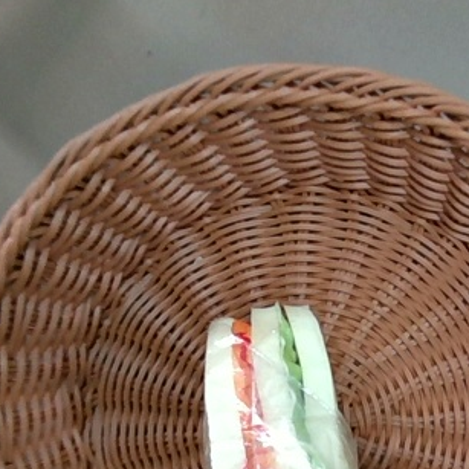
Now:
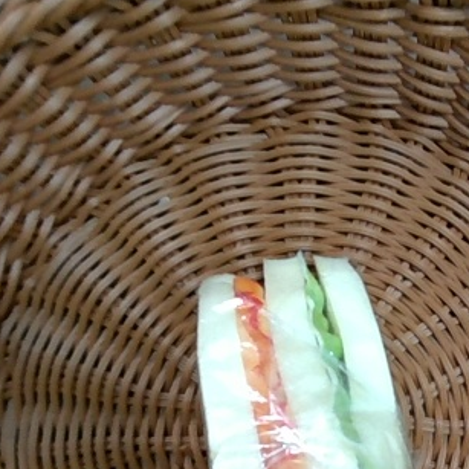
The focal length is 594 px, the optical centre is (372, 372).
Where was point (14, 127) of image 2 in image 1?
[94, 219]
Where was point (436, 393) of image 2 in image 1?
[400, 397]
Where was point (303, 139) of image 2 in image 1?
[298, 209]
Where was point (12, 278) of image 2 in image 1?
[95, 320]
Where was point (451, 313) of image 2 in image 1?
[410, 337]
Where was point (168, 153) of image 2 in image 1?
[200, 223]
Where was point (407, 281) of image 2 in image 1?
[376, 314]
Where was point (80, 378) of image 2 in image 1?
[144, 390]
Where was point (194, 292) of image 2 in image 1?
hidden
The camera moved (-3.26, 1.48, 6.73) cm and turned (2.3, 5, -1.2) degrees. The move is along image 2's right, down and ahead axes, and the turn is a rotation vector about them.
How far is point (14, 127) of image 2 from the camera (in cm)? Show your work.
Match in image 1: (94, 219)
Lens distortion: small
Corrected for the turn = (94, 219) rotated by (-2.3, -5, 1.2) degrees = (34, 231)
Shift in y = 231 - 127 = 104 px
Pixels from centre = 231 - 372 = -141 px
Depth = (focal length * move down - pixels from centre * move ahead) / shift = (594 * 1.48 - (-141) * 6.73) / 104 = (879.12 - (-948.93)) / 104 = 1828.05 / 104 = 17.6 cm
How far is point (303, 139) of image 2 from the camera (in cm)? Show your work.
Match in image 1: (298, 209)
Lens distortion: small
Corrected for the turn = (298, 209) rotated by (-2.3, -5, 1.2) degrees = (249, 230)
Shift in y = 230 - 139 = 91 px
Pixels from centre = 230 - 372 = -142 px
Depth = (focal length * move down - pixels from centre * move ahead) / shift = (594 * 1.48 - (-142) * 6.73) / 91 = (879.12 - (-955.66)) / 91 = 1834.78 / 91 = 20.2 cm
